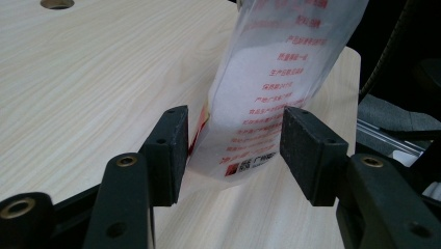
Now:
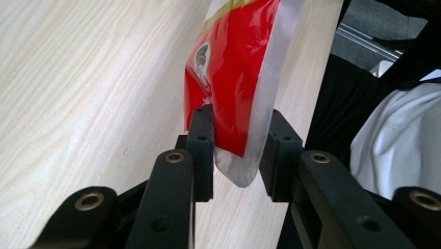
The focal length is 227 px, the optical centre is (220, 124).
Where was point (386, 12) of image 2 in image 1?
[386, 106]
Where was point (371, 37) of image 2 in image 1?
[378, 128]
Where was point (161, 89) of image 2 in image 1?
hidden
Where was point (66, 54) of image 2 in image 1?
[75, 126]
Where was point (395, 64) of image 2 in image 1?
[423, 153]
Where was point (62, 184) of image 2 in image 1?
out of view
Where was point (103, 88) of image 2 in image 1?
hidden
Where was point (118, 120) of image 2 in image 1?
hidden
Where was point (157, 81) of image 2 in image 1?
hidden
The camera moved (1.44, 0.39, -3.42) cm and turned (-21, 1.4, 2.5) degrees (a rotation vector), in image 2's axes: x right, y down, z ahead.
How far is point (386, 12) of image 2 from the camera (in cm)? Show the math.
In image 1: (386, 106)
Lens distortion: small
Corrected for the turn = (386, 106) rotated by (21, -1.4, -2.5) degrees = (392, 9)
Shift in x = 392 − 386 = 6 px, too small to triangulate
Depth ≈ 130.6 cm
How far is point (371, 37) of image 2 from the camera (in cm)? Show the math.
In image 1: (378, 128)
Lens distortion: small
Corrected for the turn = (378, 128) rotated by (21, -1.4, -2.5) degrees = (379, 35)
Shift in x = 379 − 371 = 8 px, too small to triangulate
Depth ≈ 120.8 cm
